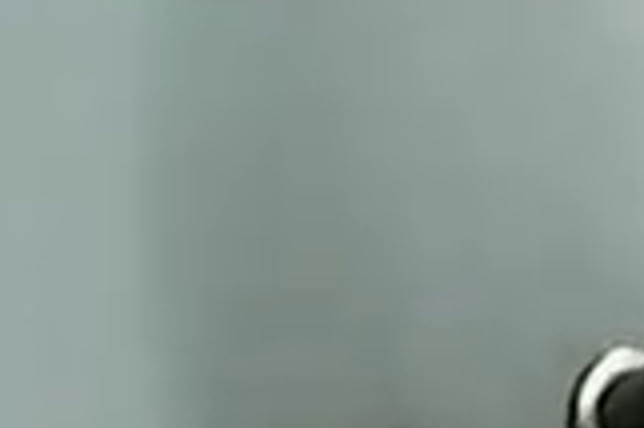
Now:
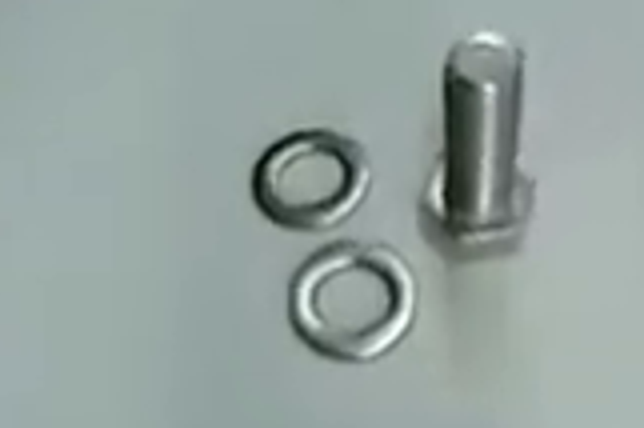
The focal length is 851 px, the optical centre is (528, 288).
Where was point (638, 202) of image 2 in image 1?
out of view
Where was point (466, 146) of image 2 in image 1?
out of view
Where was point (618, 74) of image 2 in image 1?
out of view
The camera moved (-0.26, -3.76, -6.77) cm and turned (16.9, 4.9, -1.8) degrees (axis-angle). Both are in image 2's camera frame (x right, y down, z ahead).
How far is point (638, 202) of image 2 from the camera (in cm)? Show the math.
In image 1: out of view, so can't triangulate
Estimated depth ≈ 26.0 cm
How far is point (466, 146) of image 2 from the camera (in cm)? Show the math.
In image 1: out of view, so can't triangulate
Estimated depth ≈ 21.1 cm
